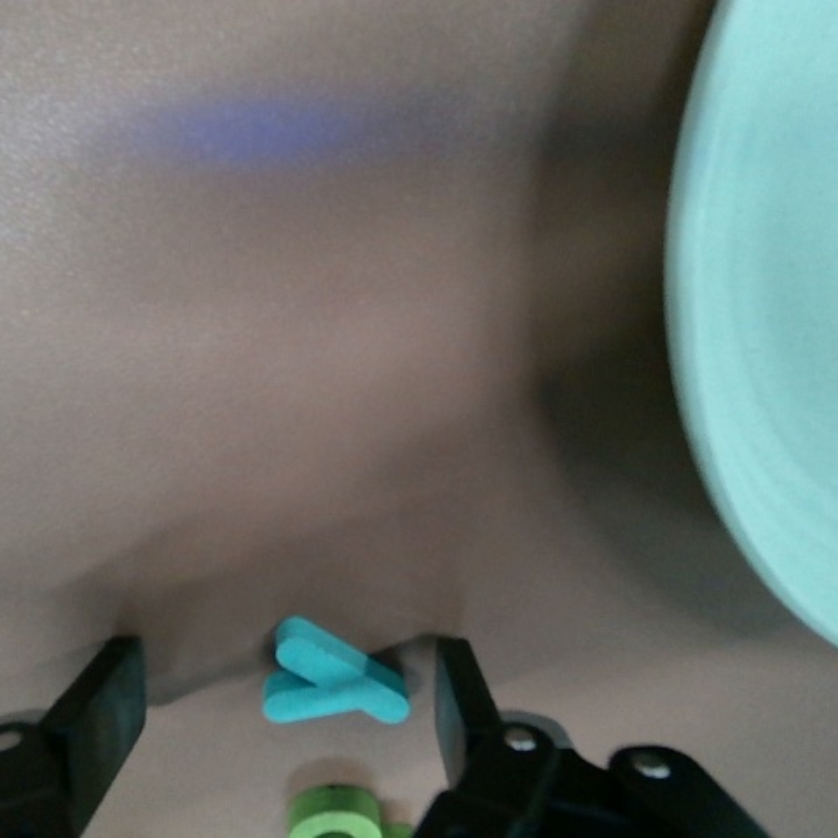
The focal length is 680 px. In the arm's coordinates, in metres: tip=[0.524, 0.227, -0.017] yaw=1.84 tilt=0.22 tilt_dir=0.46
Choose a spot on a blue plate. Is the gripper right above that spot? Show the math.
Blue plate: at (779, 292)
Spot straight below the gripper: (295, 667)
Error right in the image ≈ 0.092 m
Error up in the image ≈ 0.091 m
Image right, in the arm's axes = (cos(yaw), sin(yaw)) = (cos(1.84), sin(1.84)) = (-0.266, 0.964)
Image up, in the arm's axes = (-sin(yaw), cos(yaw)) = (-0.964, -0.266)
Move = error right × image right + error up × image up = 0.092 × (-0.266, 0.964) + 0.091 × (-0.964, -0.266) = (-0.112, 0.064) m
Target = tip + move = (0.524, 0.227) + (-0.112, 0.064) = (0.412, 0.291) m
Length of the move = √((-0.112)² + 0.064²) = 0.129 m
Lined up (within 0.02 m)? 0.129 ≥ 0.02, so no
